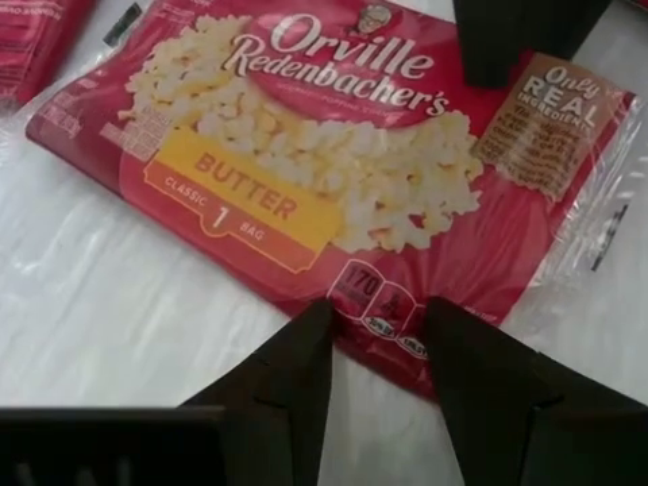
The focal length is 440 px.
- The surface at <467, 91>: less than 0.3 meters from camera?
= Yes
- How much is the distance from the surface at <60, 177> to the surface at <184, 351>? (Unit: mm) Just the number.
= 73
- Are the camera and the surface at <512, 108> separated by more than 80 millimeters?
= Yes
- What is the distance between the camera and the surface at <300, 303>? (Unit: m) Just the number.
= 0.100
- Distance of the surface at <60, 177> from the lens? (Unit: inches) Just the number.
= 5.4
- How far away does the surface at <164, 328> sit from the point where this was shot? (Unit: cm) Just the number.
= 11.3
